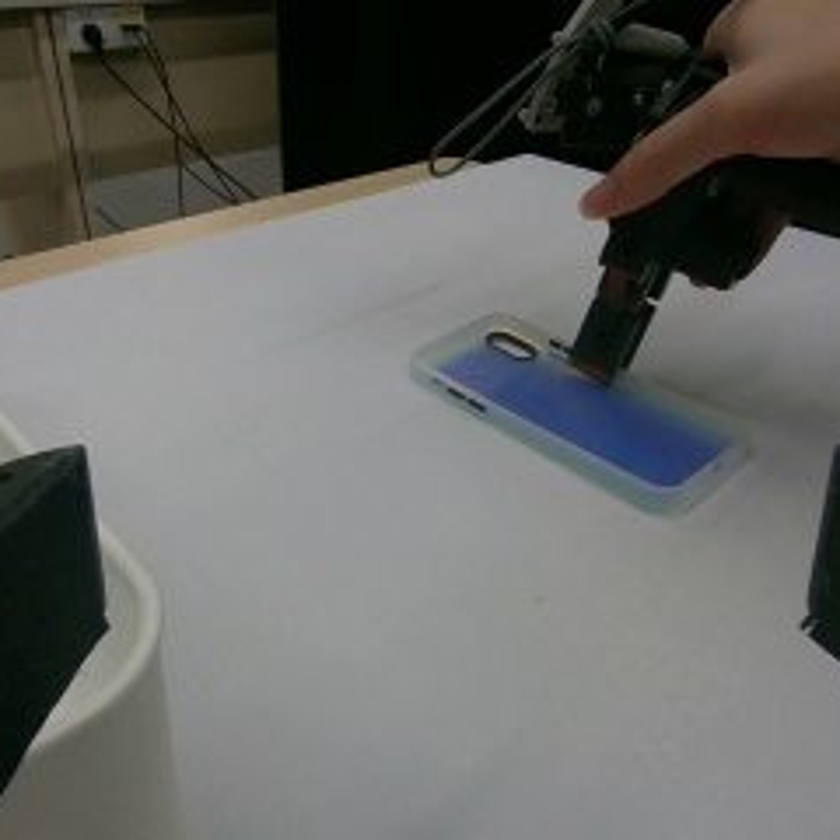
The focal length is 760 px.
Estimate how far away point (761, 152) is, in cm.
26.8
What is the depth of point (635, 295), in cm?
33.3
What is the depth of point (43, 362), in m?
0.371
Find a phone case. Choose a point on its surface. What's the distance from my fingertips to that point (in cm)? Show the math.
Where the fingertips would meet: at (458, 470), depth ≈ 11.4 cm
Phone case: at (645, 442), depth ≈ 33.5 cm
Forward = object depth - fingertip depth = 33.5 - 11.4 = 22.1 cm
Right of the fingertips ≈ 10.2 cm
Down from the fingertips ≈ 0.2 cm
Total distance = √(forward² + right² + down²) = √(22.1² + 10.2² + 0.2²) = 24.3 cm
